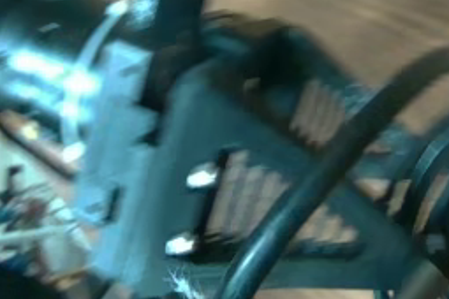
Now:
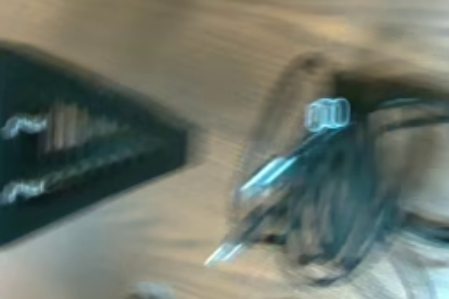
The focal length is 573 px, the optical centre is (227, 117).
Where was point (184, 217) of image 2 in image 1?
hidden
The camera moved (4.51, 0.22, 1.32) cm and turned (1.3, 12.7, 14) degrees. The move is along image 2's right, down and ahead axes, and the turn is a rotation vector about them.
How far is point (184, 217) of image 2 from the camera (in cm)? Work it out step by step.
Match in image 1: hidden, so can't triangulate
Estimated depth ≈ 39.4 cm
